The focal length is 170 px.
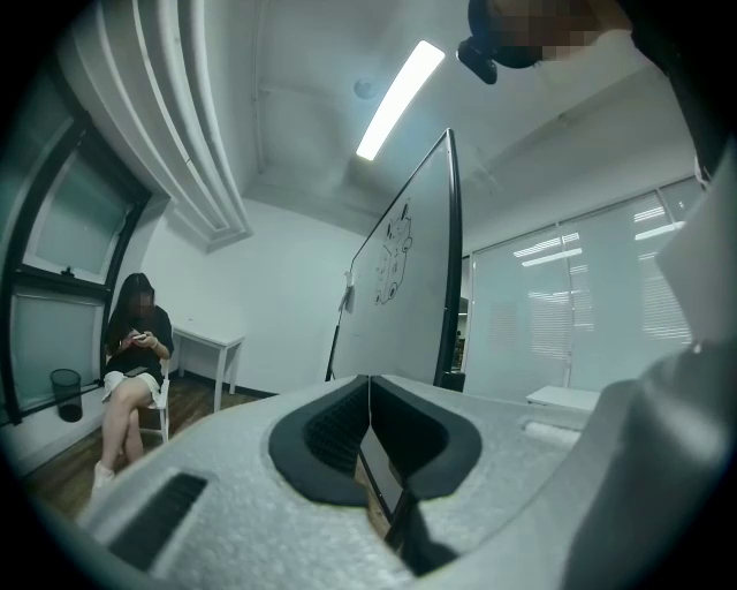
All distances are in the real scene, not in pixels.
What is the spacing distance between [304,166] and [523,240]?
10.775ft

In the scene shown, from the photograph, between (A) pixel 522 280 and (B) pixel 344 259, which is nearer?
(A) pixel 522 280

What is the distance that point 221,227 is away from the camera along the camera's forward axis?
6.151 ft

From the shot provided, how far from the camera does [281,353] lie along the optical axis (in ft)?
6.689

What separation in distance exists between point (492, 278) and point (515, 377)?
1154 mm

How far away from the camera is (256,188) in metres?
2.169

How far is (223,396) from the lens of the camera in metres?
1.576

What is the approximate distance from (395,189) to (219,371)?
3501 millimetres

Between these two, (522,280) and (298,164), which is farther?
(298,164)

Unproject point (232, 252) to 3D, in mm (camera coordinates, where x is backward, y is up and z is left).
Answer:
(-1924, 522, 1809)

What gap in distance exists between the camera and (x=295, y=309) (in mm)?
2168

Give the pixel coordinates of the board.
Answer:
[399,278]

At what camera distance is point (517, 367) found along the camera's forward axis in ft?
4.423

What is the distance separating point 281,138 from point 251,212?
3.834 ft

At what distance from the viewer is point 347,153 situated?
83.64 inches

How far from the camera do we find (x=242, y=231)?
1.972 m

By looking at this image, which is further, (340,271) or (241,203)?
(340,271)

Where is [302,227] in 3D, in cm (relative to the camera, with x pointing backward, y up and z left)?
(-233.4, 93.6, 96.1)
